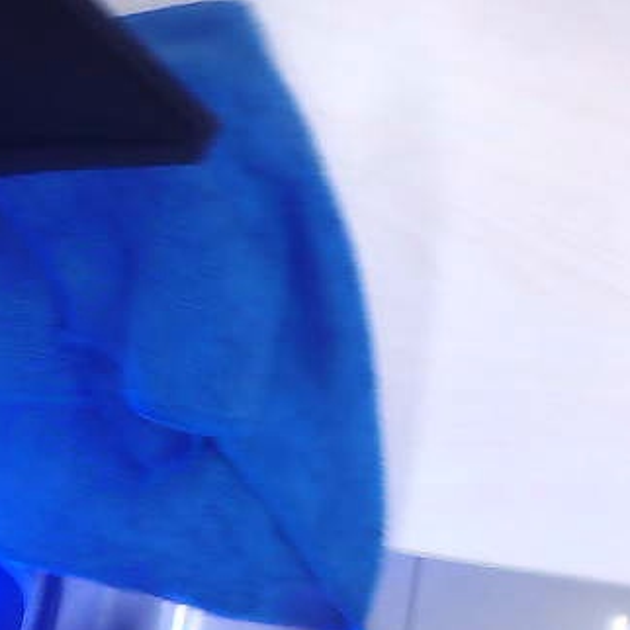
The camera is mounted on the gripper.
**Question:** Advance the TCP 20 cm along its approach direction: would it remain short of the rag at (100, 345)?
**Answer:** No

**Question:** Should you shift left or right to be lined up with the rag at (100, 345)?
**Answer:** Left

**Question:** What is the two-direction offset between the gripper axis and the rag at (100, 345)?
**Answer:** Left: 5.7 cm; down: 8.7 cm

